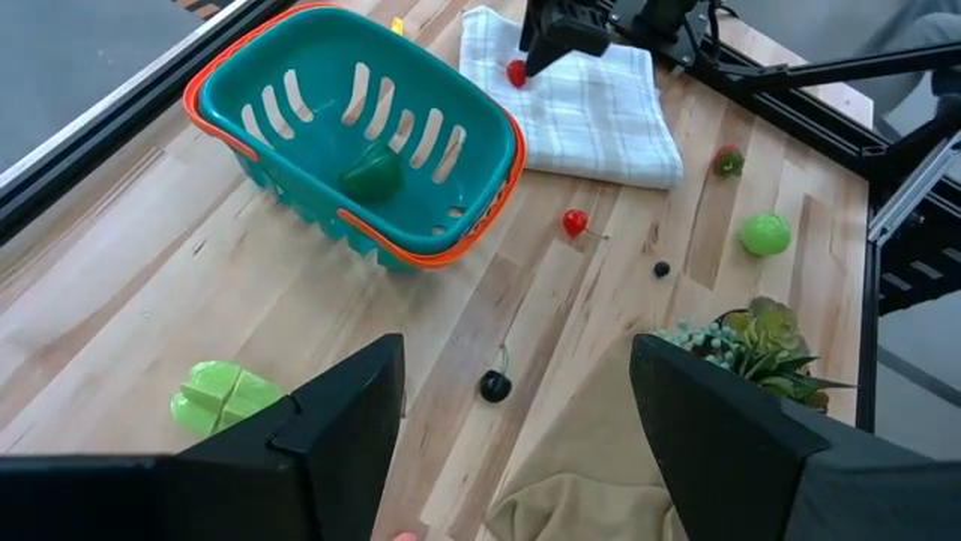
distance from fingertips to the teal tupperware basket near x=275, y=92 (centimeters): 39.2
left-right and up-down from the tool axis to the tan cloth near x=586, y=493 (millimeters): right: 70 and down: 236
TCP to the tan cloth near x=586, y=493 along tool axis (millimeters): 203
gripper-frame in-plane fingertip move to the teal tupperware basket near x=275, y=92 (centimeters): left: 18.7 and up: 6.1
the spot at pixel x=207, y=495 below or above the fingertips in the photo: below
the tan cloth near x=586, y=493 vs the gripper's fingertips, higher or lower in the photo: lower
